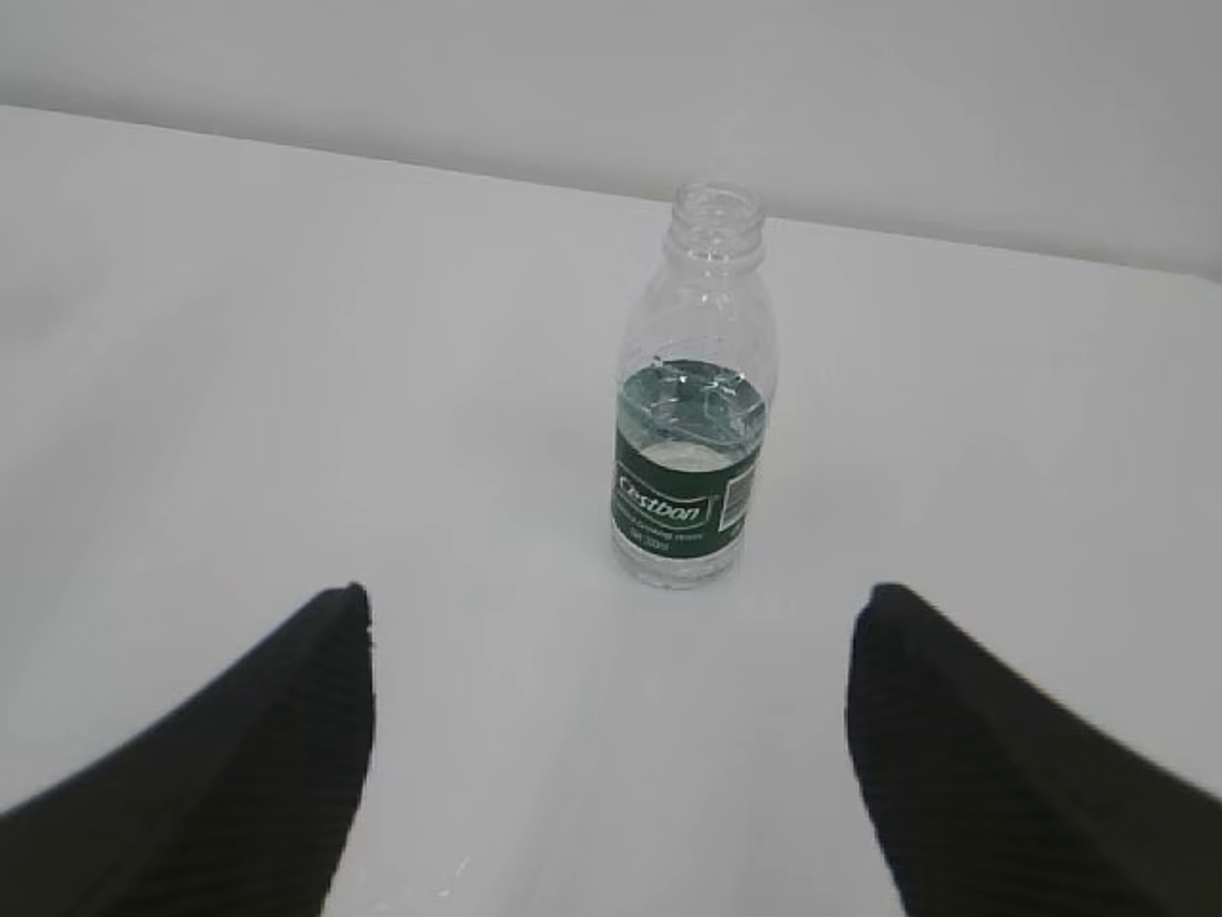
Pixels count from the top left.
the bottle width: 56 millimetres
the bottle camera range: 324 millimetres
